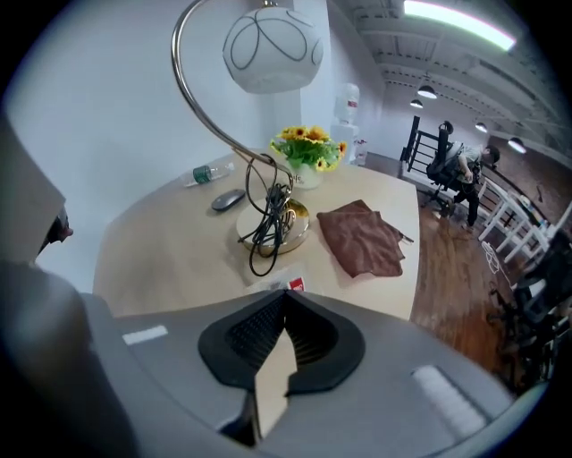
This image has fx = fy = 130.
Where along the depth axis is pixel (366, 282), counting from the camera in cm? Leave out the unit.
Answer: 18.5
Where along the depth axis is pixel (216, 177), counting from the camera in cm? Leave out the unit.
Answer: 50.6
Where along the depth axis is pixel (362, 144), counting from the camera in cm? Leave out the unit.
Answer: 237.6
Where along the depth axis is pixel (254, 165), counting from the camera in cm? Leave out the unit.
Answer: 56.9
